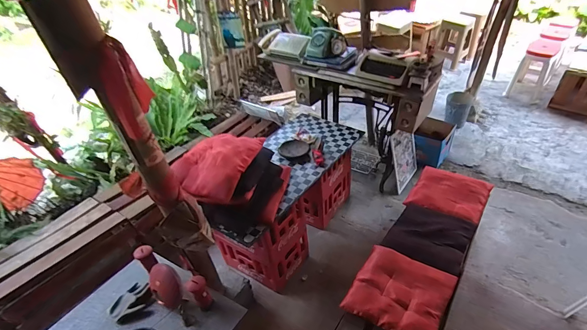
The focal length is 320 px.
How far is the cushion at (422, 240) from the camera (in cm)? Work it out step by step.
Edges: (394, 223), (467, 251)
Physical size ≈ 34.8 cm
Apparent size = √((467 - 394)² + (251 - 223)²) = 78 px
Distance from the camera = focal length × physical size / apparent size = 320 × 34.8 / 78 = 142.8 cm
